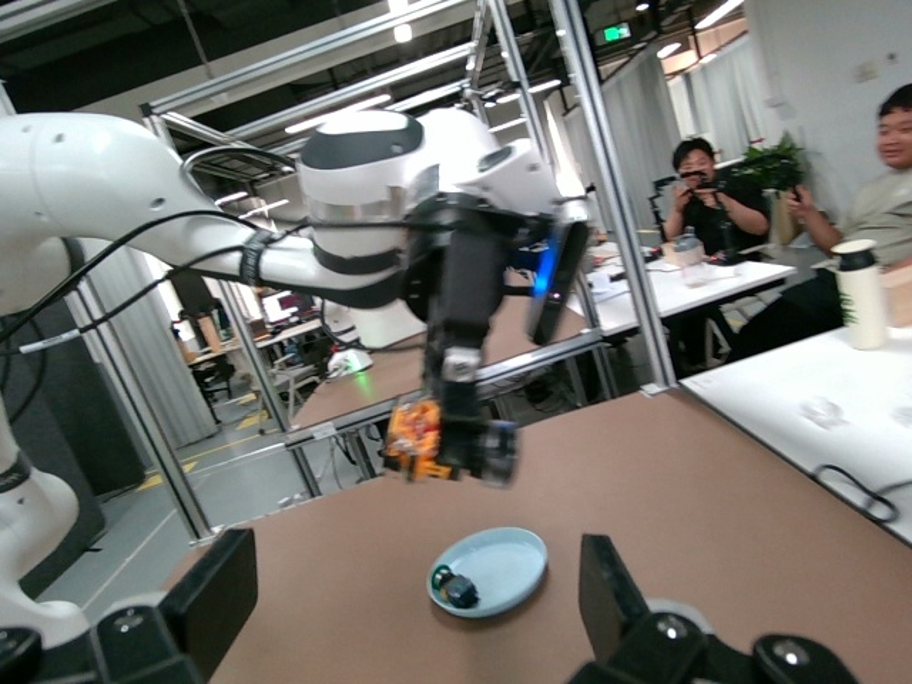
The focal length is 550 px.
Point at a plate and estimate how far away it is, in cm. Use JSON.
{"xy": [505, 559], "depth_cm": 83.9}
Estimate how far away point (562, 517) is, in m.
0.919
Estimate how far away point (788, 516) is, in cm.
74.9
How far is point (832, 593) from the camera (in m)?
0.611
